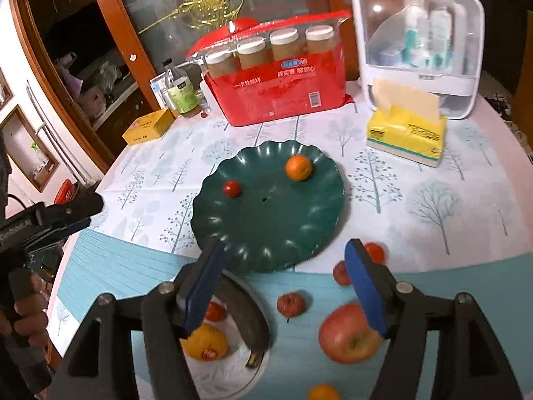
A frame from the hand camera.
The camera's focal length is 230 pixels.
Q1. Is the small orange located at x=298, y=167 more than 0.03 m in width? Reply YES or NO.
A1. YES

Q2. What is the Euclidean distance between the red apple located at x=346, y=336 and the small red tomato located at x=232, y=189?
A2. Estimated: 27.4 cm.

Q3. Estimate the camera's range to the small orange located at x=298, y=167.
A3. It's roughly 34.3 cm from the lens.

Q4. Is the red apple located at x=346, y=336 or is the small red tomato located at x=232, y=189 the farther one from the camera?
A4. The small red tomato lies farther out.

